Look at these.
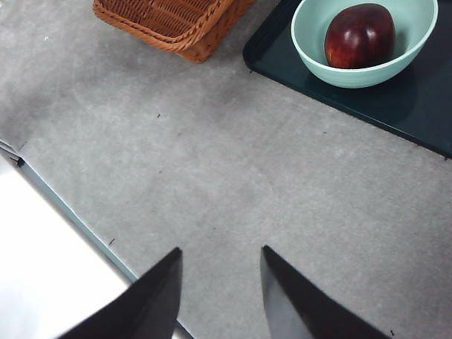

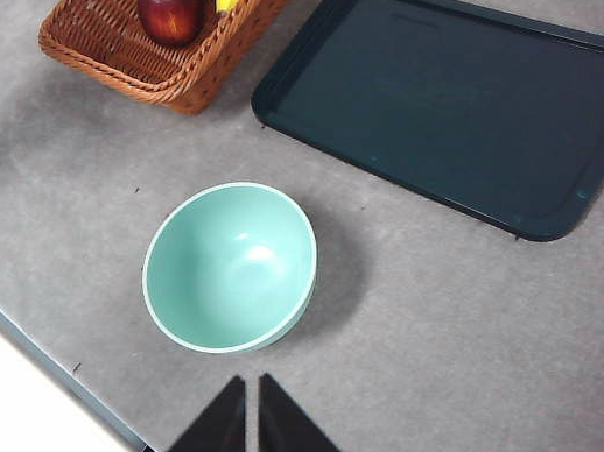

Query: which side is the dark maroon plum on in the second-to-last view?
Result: right
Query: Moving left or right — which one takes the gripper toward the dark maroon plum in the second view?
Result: left
